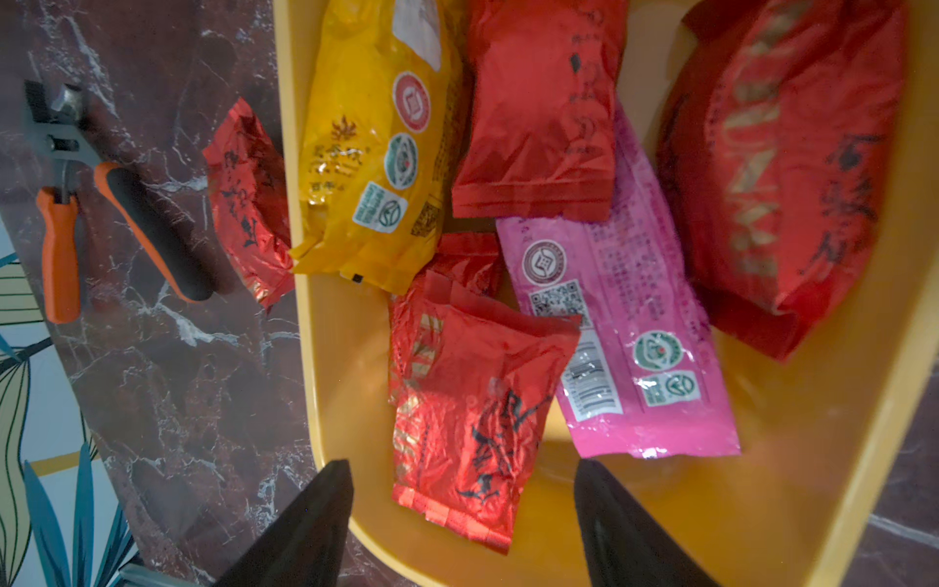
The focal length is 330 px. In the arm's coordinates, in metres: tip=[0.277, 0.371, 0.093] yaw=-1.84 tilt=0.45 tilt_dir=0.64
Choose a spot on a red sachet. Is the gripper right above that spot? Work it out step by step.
Red sachet: at (490, 357)
Where the gripper would land: (482, 437)
Error right in the picture: about 0.001 m
Error up in the picture: about 0.026 m
Picture right, in the arm's axes = (cos(yaw), sin(yaw)) = (cos(-1.84), sin(-1.84)) = (-0.266, -0.964)
Picture up, in the arm's axes = (-sin(yaw), cos(yaw)) = (0.964, -0.266)
Move = error right * picture right + error up * picture up = 0.001 * (-0.266, -0.964) + 0.026 * (0.964, -0.266) = (0.025, -0.008) m
New position = tip + move = (0.277, 0.371) + (0.025, -0.008) = (0.302, 0.363) m
Distance to move = sqrt(0.025^2 + (-0.008)^2) = 0.026 m
Lined up (within 0.02 m)? 0.026 >= 0.02, so no
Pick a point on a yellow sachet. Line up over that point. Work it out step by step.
Yellow sachet: at (389, 96)
Where the gripper would land: (482, 437)
Error right in the picture: about -0.025 m
Error up in the picture: about 0.099 m
Picture right, in the arm's axes = (cos(yaw), sin(yaw)) = (cos(-1.84), sin(-1.84)) = (-0.266, -0.964)
Picture up, in the arm's axes = (-sin(yaw), cos(yaw)) = (0.964, -0.266)
Move = error right * picture right + error up * picture up = -0.025 * (-0.266, -0.964) + 0.099 * (0.964, -0.266) = (0.102, -0.002) m
New position = tip + move = (0.277, 0.371) + (0.102, -0.002) = (0.379, 0.369) m
Distance to move = sqrt(0.102^2 + (-0.002)^2) = 0.102 m
Already lined up (within 0.02 m)? 0.102 >= 0.02, so no
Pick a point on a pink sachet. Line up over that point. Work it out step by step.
Pink sachet: at (643, 398)
Where the gripper would land: (482, 437)
Error right in the picture: about 0.050 m
Error up in the picture: about 0.012 m
Picture right, in the arm's axes = (cos(yaw), sin(yaw)) = (cos(-1.84), sin(-1.84)) = (-0.266, -0.964)
Picture up, in the arm's axes = (-sin(yaw), cos(yaw)) = (0.964, -0.266)
Move = error right * picture right + error up * picture up = 0.050 * (-0.266, -0.964) + 0.012 * (0.964, -0.266) = (-0.002, -0.051) m
New position = tip + move = (0.277, 0.371) + (-0.002, -0.051) = (0.275, 0.320) m
Distance to move = sqrt((-0.002)^2 + (-0.051)^2) = 0.051 m
Already lined up (within 0.02 m)? 0.051 >= 0.02, so no
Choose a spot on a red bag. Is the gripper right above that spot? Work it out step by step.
Red bag: at (546, 47)
Where the gripper would land: (482, 437)
Error right in the picture: about 0.013 m
Error up in the picture: about 0.115 m
Picture right, in the arm's axes = (cos(yaw), sin(yaw)) = (cos(-1.84), sin(-1.84)) = (-0.266, -0.964)
Picture up, in the arm's axes = (-sin(yaw), cos(yaw)) = (0.964, -0.266)
Move = error right * picture right + error up * picture up = 0.013 * (-0.266, -0.964) + 0.115 * (0.964, -0.266) = (0.107, -0.043) m
New position = tip + move = (0.277, 0.371) + (0.107, -0.043) = (0.384, 0.328) m
Distance to move = sqrt(0.107^2 + (-0.043)^2) = 0.115 m
Lined up (within 0.02 m)? 0.115 >= 0.02, so no
